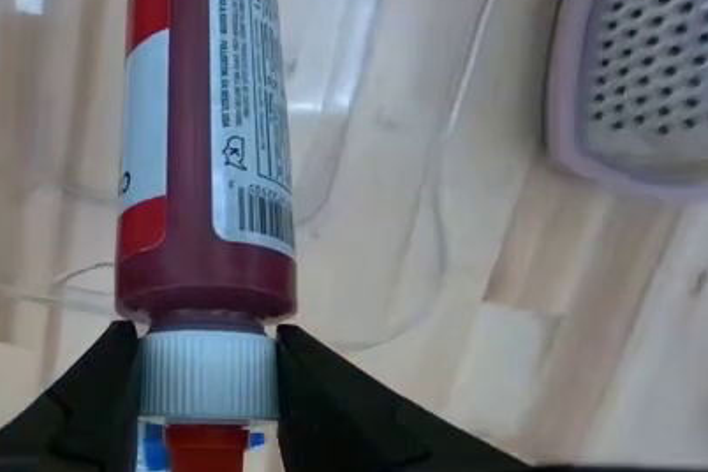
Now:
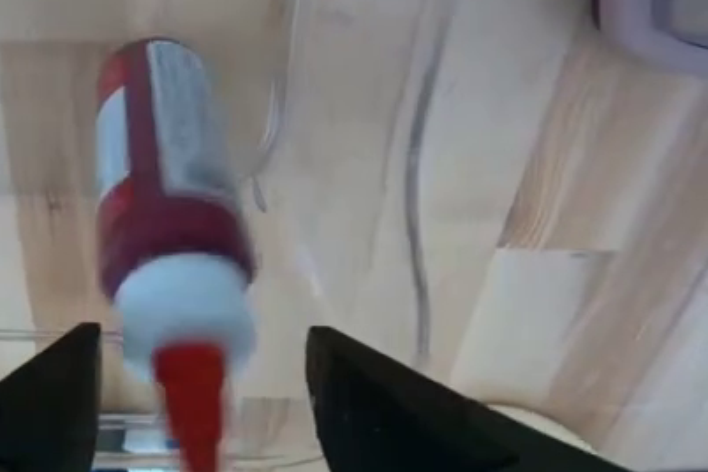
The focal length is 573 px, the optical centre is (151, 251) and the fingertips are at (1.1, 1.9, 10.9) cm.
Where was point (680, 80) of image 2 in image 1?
[599, 192]
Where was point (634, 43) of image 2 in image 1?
[568, 161]
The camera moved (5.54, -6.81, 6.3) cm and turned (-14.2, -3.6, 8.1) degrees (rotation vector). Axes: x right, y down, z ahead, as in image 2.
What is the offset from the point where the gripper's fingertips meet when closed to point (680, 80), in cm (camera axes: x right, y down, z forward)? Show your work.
Match in image 1: (599, 192)
Lens distortion: small
Without the rotation = (599, 192) rotated by (14.2, 3.6, -8.1) degrees = (673, -42)
Parallax in y = -42 - 80 = -122 px
Pixels from centre = -42 - 251 = -293 px
Depth = (focal length * move down - pixels from centre * move ahead) / parallax = (573 * (-6.81) - (-293) * 6.3) / (-122) = (-3902.13 - (-1845.9)) / (-122) = -2056.23 / (-122) = 16.9 cm
Right of the camera ≈ 15.8 cm
Down from the camera ≈ -5.1 cm
Offset = (right, down, depth) - fingertips = (15.8, -5.1, 16.9) - (1.1, 1.9, 10.9) = (14.7, -7.0, 6.0) cm
Between the fingers? no
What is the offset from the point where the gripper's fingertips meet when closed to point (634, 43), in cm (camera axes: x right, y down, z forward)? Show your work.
Match in image 1: (568, 161)
Lens distortion: small
Without the rotation = (568, 161) rotated by (14.2, 3.6, -8.1) degrees = (638, -74)
Parallax in y = -74 - 43 = -117 px
Pixels from centre = -74 - 251 = -325 px
Depth = (focal length * move down - pixels from centre * move ahead) / parallax = (573 * (-6.81) - (-325) * 6.3) / (-117) = (-3902.13 - (-2047.5)) / (-117) = -1854.63 / (-117) = 15.9 cm
Right of the camera ≈ 13.6 cm
Down from the camera ≈ -5.8 cm
Offset = (right, down, depth) - fingertips = (13.6, -5.8, 15.9) - (1.1, 1.9, 10.9) = (12.5, -7.7, 5.0) cm
Between the fingers? no
